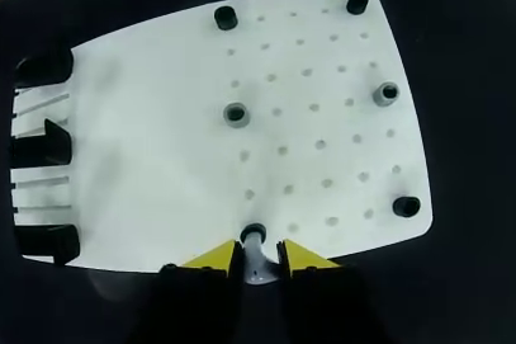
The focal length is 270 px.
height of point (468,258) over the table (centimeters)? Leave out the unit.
0.0

